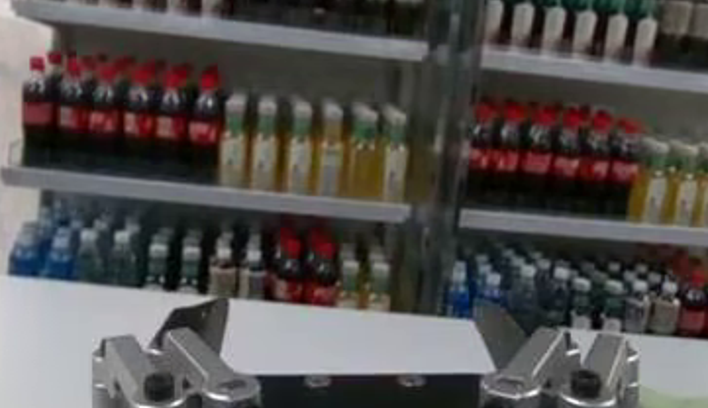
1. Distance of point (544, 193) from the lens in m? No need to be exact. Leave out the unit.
1.5
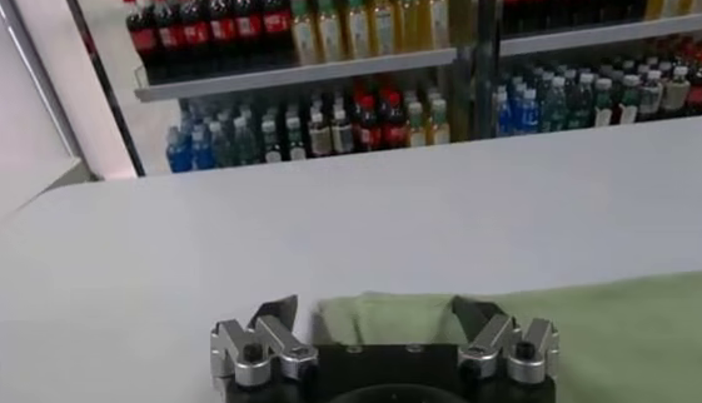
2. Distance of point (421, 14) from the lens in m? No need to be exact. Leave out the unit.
1.1
